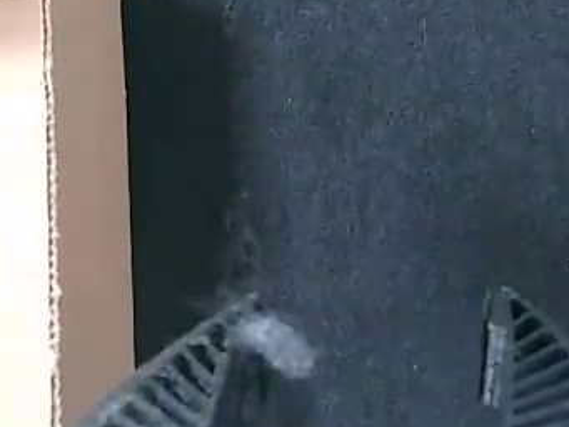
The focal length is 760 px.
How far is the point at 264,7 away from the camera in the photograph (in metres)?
0.21

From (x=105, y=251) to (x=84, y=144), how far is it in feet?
0.08

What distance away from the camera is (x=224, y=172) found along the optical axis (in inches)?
8.08

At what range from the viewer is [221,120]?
20.8 centimetres

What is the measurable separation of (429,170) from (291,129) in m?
0.04

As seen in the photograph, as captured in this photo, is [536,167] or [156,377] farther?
[536,167]

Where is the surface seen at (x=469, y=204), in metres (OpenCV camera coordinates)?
(0.048, -0.002, 0.194)

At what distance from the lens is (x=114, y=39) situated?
207 mm

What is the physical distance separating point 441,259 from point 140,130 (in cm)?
8.9

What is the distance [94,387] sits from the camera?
0.15m

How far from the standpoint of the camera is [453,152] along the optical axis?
197 mm

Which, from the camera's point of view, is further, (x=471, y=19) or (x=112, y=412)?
(x=471, y=19)

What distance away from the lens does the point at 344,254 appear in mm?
197

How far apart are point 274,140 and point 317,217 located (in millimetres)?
24

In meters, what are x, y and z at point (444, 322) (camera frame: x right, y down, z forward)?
(0.041, 0.028, 0.190)

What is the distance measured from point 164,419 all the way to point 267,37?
132 mm

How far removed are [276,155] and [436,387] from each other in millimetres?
74

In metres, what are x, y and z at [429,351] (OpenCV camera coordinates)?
(0.037, 0.035, 0.190)

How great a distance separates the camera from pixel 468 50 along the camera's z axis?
0.20 meters

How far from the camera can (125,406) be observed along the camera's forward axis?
105 mm

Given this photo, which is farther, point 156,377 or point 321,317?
point 321,317
